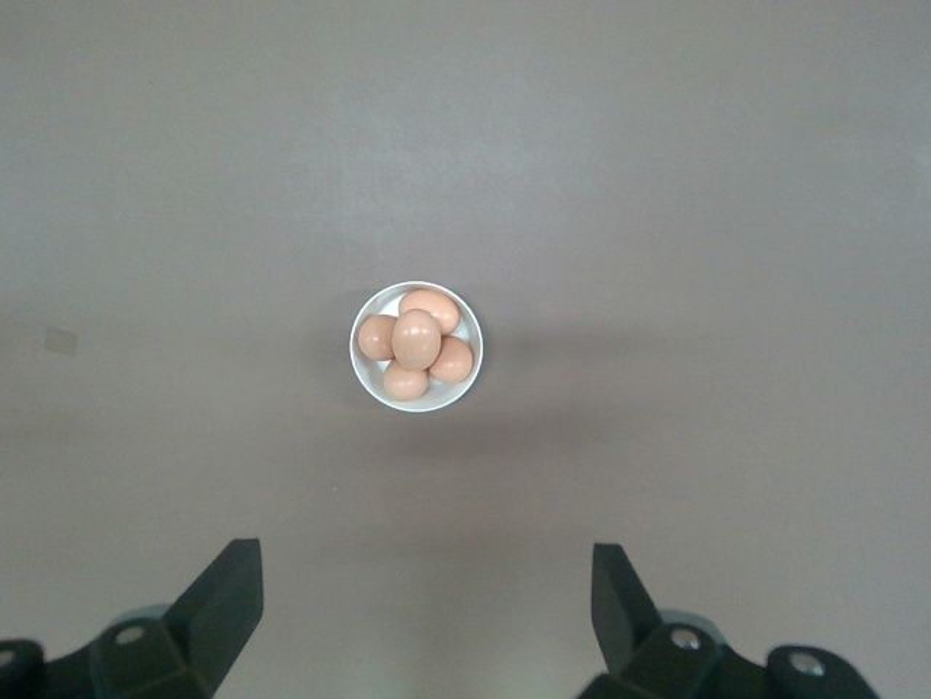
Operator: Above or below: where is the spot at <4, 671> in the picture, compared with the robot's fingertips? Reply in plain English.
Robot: The spot at <4, 671> appears below the robot's fingertips in the picture.
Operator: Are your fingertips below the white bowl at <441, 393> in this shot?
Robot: Yes.
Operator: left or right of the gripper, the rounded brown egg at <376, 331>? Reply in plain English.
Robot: The lateral correction needed for the rounded brown egg at <376, 331> is to the left.
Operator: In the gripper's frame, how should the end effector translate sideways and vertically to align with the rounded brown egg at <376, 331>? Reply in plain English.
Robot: The alignment correction needed for the rounded brown egg at <376, 331> in the gripper's frame is 6.9 cm left and 3.8 cm up.
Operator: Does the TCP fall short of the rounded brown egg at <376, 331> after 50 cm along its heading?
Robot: No.
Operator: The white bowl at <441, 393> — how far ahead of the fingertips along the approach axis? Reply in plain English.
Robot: In the gripper's forward direction, the gap from the tips to the white bowl measures 36.1 cm.
